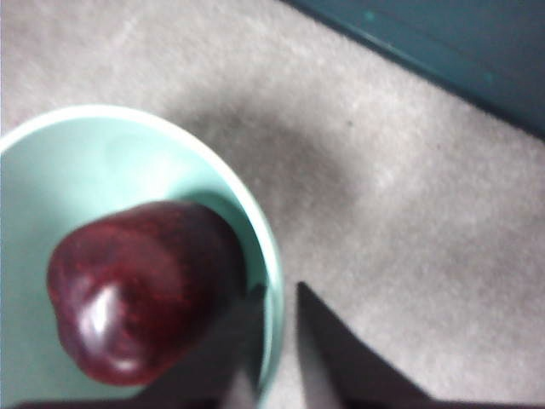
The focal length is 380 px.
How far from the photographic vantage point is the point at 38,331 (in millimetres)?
147

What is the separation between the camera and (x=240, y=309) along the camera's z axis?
10.2cm

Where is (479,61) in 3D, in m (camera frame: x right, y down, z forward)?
(0.072, -0.051, 0.138)

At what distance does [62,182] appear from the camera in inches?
5.76

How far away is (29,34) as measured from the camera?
188 mm

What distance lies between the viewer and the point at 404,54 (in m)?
0.143

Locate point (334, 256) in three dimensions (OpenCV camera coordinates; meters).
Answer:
(0.022, 0.021, 0.154)

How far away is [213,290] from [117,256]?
0.104 ft

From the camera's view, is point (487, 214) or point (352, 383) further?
point (487, 214)

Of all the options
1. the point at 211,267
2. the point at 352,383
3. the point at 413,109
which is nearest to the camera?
the point at 352,383

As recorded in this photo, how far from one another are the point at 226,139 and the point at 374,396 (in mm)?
122

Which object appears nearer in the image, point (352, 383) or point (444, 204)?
point (352, 383)

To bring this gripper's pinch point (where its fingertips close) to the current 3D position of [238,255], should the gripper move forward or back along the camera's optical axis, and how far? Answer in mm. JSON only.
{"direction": "forward", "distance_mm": 24}

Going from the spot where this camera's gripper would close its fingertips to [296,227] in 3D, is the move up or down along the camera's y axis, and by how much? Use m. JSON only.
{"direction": "up", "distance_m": 0.020}

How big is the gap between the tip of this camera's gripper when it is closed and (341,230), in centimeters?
4.3

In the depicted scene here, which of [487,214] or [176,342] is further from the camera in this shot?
[487,214]

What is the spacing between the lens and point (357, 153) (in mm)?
153

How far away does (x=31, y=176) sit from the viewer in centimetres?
13.8

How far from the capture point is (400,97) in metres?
0.149

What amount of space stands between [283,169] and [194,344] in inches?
2.99

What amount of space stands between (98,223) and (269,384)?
0.070 metres

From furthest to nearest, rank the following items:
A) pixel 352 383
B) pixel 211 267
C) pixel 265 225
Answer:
pixel 211 267, pixel 265 225, pixel 352 383

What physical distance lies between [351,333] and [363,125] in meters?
0.089

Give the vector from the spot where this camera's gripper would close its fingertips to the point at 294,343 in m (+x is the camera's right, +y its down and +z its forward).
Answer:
(0.005, 0.028, 0.035)

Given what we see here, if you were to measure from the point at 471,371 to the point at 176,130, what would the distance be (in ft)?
0.441

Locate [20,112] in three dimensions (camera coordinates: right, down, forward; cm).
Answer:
(-12.7, -4.5, 18.9)

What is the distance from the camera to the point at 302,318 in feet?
0.334
